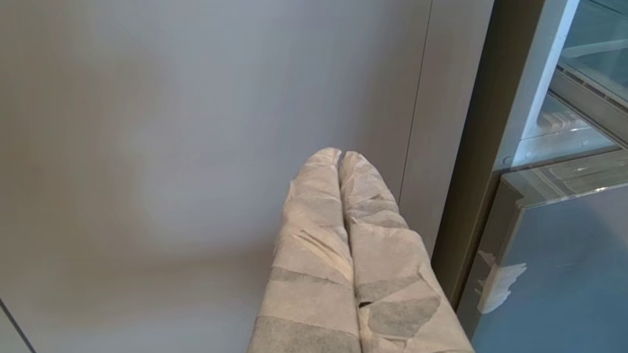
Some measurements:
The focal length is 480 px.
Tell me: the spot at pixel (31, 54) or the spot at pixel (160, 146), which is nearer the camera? the spot at pixel (31, 54)
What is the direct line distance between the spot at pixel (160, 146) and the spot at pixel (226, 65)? around 9.6 cm
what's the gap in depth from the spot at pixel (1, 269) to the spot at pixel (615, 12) around 8.8 cm
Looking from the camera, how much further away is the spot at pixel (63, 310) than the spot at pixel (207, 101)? around 9.9 cm
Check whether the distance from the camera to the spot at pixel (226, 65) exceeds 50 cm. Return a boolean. false
